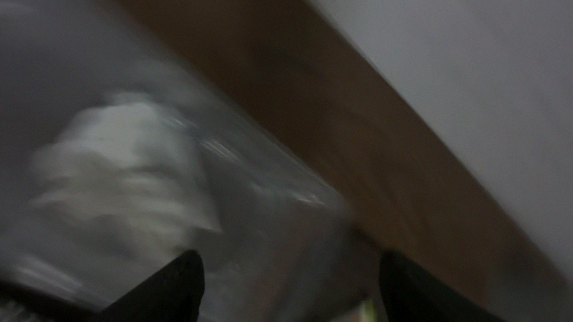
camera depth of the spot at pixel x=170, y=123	0.270 m
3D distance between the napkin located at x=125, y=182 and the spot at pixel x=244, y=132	0.119 m
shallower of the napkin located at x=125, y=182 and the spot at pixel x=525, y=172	the napkin located at x=125, y=182
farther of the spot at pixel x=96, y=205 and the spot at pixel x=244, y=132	the spot at pixel x=244, y=132
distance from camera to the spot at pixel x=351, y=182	0.363 m
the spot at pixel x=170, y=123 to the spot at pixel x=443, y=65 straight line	0.303 m
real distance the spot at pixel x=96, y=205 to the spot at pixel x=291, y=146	0.193 m
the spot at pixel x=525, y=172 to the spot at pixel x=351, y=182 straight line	0.279 m
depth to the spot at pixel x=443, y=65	0.331 m
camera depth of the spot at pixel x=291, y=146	0.327 m
